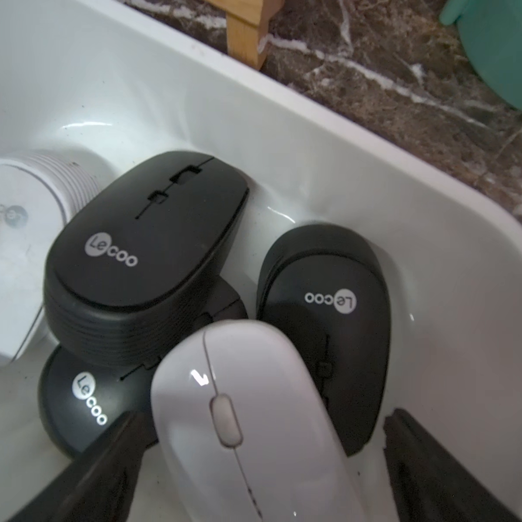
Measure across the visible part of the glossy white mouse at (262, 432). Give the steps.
Actual span: about 5.6 cm
Edges: (168, 466), (325, 410)
Apparent span = sqrt((325 - 168)^2 + (466 - 410)^2) = 167 px
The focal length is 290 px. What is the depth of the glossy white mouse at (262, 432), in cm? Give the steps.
Distance = focal length * actual span / apparent span = 290 * 5.6 / 167 = 9.7 cm
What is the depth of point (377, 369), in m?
0.122
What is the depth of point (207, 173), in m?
0.127
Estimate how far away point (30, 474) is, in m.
0.120
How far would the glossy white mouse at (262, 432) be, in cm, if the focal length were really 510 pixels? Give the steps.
Distance = focal length * actual span / apparent span = 510 * 5.6 / 167 = 17.1 cm
